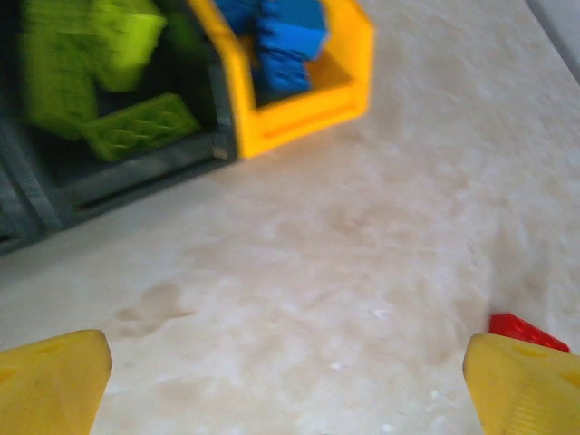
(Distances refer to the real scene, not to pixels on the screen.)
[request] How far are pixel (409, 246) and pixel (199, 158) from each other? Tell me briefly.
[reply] Going straight from pixel (409, 246) to pixel (199, 158) covers 0.186m.
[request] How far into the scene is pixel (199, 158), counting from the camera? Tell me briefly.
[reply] Pixel (199, 158) appears at a camera distance of 0.227m.
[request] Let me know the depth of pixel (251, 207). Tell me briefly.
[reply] Pixel (251, 207) has a depth from the camera of 0.266m.
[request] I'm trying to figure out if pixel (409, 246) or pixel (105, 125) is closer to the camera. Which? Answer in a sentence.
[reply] In the comparison between pixel (409, 246) and pixel (105, 125), the closer to the camera is pixel (105, 125).
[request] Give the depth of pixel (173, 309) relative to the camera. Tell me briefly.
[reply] In this image, the depth of pixel (173, 309) is roughly 0.226m.
